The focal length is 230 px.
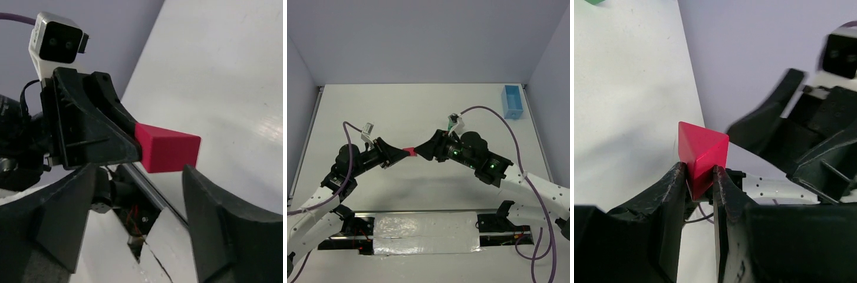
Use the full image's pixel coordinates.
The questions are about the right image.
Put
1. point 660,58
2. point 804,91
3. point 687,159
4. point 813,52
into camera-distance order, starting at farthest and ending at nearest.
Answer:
point 813,52 > point 660,58 > point 804,91 > point 687,159

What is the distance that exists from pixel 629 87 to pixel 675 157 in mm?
212

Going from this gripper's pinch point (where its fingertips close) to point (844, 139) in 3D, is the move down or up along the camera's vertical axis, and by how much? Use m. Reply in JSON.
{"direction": "up", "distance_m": 0.020}

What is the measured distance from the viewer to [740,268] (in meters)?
0.029

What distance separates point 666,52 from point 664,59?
0.024m

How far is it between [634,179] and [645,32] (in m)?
0.329

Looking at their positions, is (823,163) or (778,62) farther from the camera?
(778,62)

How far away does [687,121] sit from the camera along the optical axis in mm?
671

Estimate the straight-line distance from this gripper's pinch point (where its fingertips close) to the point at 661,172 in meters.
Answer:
0.384

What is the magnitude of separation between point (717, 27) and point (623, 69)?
411 mm

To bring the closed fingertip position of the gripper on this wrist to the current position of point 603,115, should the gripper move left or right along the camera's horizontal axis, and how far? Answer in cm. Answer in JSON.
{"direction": "left", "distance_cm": 17.0}

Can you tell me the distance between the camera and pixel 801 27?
2.179 feet

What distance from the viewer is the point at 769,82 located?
2.405 feet

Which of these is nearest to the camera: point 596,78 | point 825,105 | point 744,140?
point 744,140

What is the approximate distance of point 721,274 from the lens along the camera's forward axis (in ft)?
0.094

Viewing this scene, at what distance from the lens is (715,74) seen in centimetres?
76.9

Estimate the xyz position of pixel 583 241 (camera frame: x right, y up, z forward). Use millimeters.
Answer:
(-18, -13, 30)

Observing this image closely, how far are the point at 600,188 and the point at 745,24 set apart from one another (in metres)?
0.614

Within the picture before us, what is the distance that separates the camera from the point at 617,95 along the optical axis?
40.4 cm

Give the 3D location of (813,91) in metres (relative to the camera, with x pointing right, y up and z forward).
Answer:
(0.105, 0.053, 0.251)

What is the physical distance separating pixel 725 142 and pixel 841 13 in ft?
2.223

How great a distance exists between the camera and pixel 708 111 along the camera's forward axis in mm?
816

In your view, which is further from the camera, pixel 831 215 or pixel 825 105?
pixel 825 105

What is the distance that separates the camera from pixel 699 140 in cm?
14.5

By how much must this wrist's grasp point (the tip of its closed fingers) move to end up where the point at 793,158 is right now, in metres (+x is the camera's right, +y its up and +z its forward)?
(0.089, 0.001, 0.087)

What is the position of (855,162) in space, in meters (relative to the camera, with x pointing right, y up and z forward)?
(0.120, -0.018, 0.200)

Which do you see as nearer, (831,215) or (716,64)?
(831,215)
